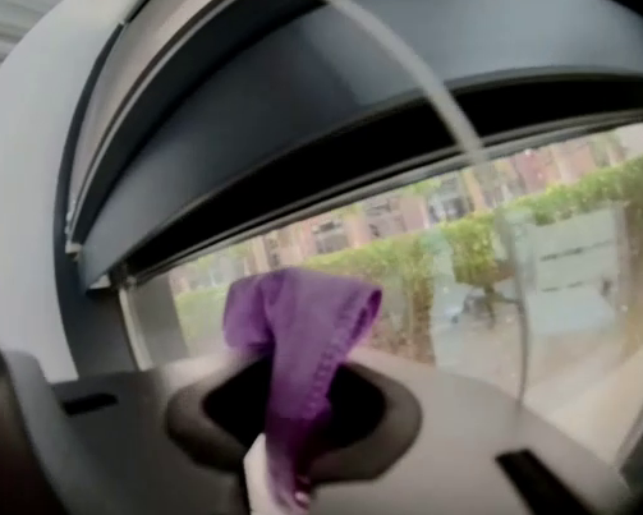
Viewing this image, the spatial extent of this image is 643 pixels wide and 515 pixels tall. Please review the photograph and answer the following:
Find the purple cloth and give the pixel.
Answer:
(297, 331)

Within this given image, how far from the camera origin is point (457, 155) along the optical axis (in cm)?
9.2

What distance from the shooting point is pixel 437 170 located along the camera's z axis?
103mm

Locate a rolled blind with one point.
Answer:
(533,35)

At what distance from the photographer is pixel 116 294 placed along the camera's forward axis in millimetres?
235

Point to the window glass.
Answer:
(482, 271)

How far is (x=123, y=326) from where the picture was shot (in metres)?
0.23
